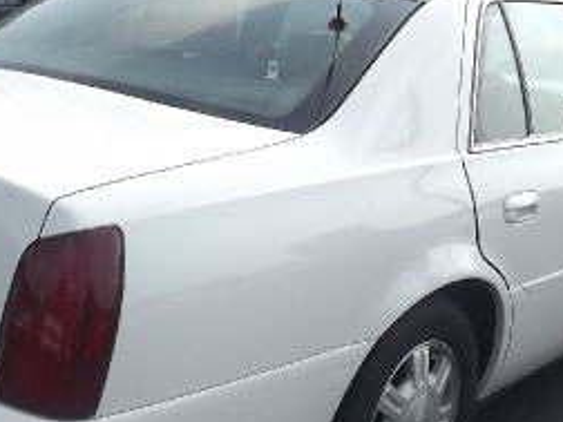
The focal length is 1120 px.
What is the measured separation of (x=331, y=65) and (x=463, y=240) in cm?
58

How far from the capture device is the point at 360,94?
284 centimetres

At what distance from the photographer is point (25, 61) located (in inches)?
126

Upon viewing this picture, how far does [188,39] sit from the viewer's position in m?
3.16

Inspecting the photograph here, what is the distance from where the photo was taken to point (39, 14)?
3562 mm

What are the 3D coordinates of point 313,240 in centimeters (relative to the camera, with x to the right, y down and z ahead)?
(7, 7, 249)

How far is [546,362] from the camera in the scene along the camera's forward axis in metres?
3.76

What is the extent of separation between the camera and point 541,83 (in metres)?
3.59

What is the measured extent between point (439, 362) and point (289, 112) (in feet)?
2.71

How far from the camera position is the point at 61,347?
2077 millimetres

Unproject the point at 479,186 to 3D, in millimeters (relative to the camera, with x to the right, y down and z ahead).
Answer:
(541, -66, 3074)

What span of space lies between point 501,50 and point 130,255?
1.69 metres

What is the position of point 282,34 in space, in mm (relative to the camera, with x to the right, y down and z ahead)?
(3, -487, 3105)

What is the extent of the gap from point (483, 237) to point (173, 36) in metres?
1.04

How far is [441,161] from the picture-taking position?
296 centimetres

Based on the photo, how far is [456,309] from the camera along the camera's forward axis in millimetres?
3023

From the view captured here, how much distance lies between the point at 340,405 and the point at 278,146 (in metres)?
0.64

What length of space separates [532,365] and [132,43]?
1.64 meters
